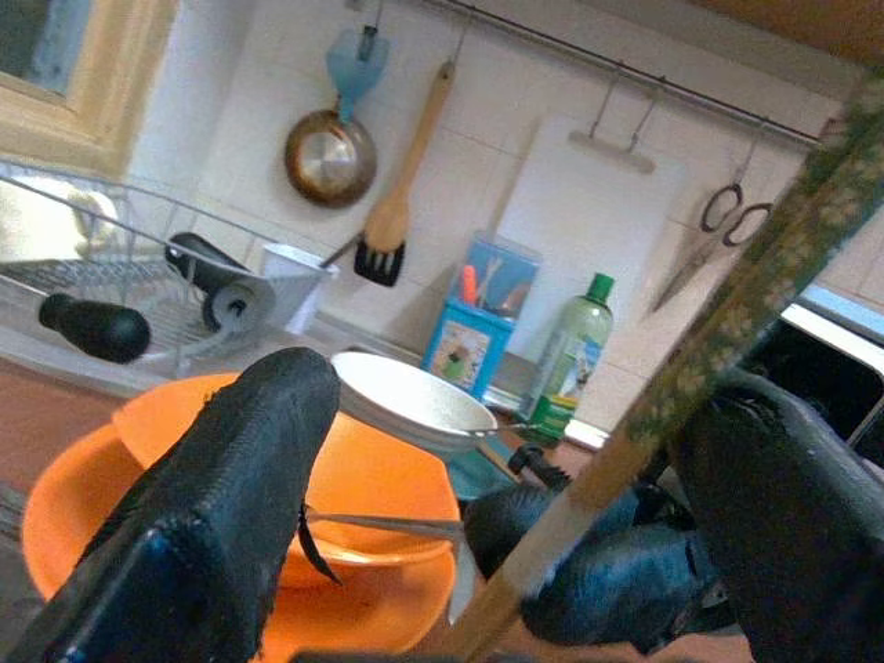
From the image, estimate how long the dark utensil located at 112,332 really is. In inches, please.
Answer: approximately 3.2in
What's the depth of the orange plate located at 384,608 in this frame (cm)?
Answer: approximately 29.6cm
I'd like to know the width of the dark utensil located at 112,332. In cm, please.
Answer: approximately 3.9cm
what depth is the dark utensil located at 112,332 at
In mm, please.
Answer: approximately 410mm
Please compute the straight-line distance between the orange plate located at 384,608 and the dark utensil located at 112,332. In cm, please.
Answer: approximately 28.6cm
